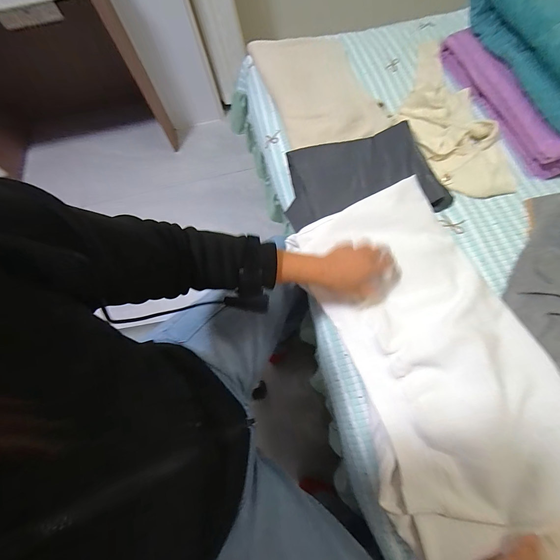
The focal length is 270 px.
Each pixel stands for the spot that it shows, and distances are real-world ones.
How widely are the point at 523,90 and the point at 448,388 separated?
2.489ft

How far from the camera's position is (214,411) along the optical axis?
385 mm

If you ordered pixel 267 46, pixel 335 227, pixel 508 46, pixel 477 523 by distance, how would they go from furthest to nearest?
1. pixel 267 46
2. pixel 508 46
3. pixel 335 227
4. pixel 477 523

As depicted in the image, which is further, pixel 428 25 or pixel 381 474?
pixel 428 25

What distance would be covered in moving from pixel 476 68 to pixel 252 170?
0.930 meters

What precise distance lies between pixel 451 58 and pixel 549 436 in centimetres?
100.1

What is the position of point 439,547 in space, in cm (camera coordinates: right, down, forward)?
(22.1, 37.1, 36.2)

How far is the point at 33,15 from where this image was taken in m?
1.223

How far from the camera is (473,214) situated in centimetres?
61.0

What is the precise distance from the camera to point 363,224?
0.570 m

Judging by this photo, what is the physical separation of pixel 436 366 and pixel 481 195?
450mm

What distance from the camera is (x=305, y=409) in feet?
4.209

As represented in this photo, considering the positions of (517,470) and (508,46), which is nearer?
(517,470)

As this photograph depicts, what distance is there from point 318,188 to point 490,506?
63.8 centimetres

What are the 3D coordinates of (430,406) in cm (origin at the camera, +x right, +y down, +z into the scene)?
(24.6, 20.8, 43.1)

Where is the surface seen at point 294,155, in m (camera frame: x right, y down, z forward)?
(0.037, -0.299, 0.666)

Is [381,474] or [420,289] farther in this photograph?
[420,289]

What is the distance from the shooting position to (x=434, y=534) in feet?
1.218

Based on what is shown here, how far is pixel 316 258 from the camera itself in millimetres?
438

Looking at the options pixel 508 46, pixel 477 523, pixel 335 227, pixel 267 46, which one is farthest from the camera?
pixel 267 46

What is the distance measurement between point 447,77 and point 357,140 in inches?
16.63

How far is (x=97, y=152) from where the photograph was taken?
1515 millimetres

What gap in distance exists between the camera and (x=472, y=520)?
1.223ft
